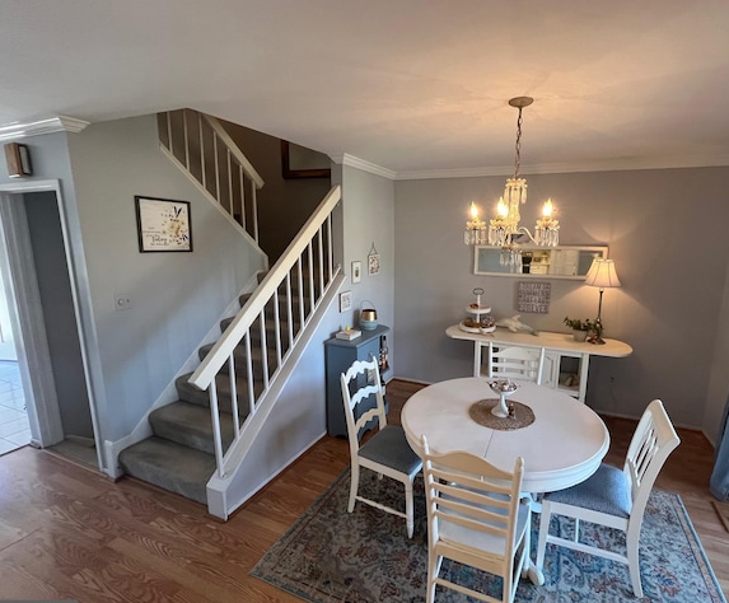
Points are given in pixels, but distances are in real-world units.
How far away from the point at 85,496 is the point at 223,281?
6.08 ft

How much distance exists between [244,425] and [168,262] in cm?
144

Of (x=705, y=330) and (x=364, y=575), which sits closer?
(x=364, y=575)

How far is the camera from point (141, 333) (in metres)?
2.89

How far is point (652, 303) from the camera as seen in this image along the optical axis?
11.0 ft

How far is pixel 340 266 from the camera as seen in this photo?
11.3 feet

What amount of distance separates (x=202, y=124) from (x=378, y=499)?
359cm

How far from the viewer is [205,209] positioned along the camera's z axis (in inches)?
131

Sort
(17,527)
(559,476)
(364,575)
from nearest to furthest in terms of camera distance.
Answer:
1. (559,476)
2. (364,575)
3. (17,527)

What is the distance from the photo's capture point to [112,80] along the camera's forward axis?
1710mm

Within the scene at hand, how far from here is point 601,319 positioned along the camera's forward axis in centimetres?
353

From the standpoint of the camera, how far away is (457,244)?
4.04m

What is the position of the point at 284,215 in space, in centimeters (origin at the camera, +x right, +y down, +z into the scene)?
(-97, -105, 464)

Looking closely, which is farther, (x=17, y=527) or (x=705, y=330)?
(x=705, y=330)

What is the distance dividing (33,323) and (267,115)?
2513mm

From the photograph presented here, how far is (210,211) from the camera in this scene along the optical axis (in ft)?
11.1

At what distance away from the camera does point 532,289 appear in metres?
3.79

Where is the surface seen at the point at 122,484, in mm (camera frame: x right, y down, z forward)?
(-1687, 1276, 2708)

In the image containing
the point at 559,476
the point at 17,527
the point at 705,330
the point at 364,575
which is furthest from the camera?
the point at 705,330

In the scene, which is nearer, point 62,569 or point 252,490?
point 62,569

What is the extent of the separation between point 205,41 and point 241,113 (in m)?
0.84

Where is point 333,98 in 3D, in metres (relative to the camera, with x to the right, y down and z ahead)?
(-0.15, -1.02, 1.90)

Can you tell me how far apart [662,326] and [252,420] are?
3.57m
